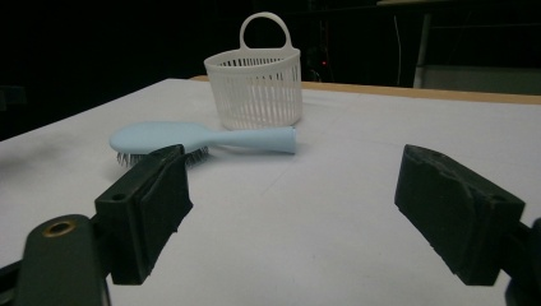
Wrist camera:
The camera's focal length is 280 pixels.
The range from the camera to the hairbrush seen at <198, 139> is 12.3in.
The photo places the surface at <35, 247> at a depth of 2.2in.
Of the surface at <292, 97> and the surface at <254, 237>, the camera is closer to the surface at <254, 237>.
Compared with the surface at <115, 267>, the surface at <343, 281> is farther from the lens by 4.3in.
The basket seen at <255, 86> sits 13.0in from the camera.
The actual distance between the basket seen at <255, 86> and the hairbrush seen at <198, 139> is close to 3.6in.
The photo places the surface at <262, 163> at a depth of 12.2in.
